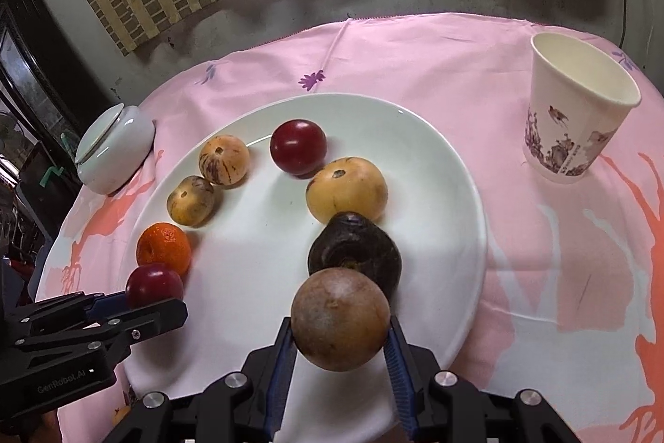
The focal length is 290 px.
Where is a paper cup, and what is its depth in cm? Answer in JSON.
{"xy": [561, 121], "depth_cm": 11.3}
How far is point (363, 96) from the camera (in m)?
0.193
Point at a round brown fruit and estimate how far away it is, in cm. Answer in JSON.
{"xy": [339, 310], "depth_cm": 10.0}
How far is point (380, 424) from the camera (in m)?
0.099
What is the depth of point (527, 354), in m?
0.121
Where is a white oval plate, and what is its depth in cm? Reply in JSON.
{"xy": [247, 270], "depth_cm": 18.6}
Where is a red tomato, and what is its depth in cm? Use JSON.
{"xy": [297, 143], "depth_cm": 18.3}
